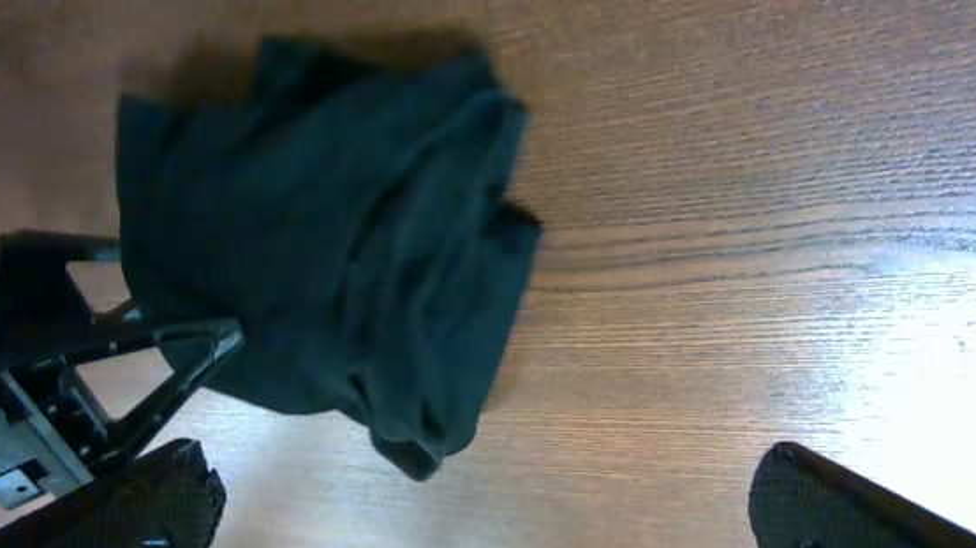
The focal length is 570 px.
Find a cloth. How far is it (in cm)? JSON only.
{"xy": [317, 221], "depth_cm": 24.3}
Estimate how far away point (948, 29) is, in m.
0.17
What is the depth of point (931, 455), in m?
0.23
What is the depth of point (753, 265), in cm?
22.1
